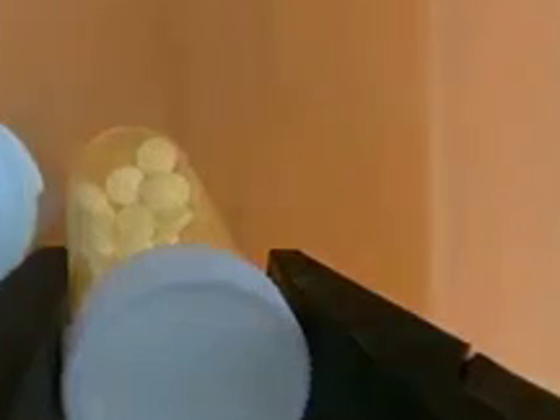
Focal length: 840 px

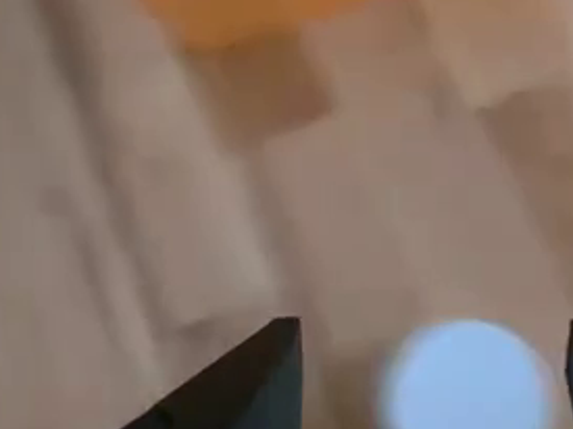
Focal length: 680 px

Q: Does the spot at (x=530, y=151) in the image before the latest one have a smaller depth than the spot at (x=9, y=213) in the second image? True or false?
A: true
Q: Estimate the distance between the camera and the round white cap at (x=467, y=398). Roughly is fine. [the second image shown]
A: 15 cm
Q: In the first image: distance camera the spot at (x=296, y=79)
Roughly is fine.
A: 18 cm
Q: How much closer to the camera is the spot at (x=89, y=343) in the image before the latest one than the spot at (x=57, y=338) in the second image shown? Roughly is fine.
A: 15 cm
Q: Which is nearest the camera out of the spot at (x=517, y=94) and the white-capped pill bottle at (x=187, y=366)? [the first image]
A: the white-capped pill bottle at (x=187, y=366)
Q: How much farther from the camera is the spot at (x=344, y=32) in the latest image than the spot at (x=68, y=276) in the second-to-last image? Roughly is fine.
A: 15 cm
